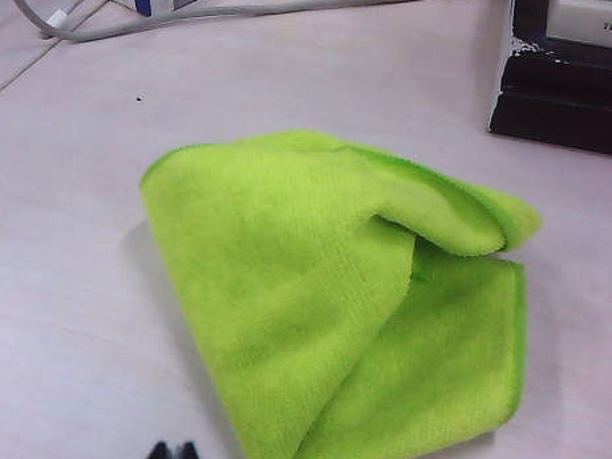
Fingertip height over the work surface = 13.0 cm
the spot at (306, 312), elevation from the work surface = 4.9 cm
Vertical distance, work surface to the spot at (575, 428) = 0.0 cm
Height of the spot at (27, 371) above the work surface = 0.0 cm
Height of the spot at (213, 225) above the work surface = 5.2 cm
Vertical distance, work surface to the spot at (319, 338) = 4.3 cm
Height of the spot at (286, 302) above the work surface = 4.9 cm
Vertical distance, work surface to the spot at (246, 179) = 6.9 cm
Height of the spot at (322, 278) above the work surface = 6.0 cm
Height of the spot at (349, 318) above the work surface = 5.0 cm
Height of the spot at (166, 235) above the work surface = 3.4 cm
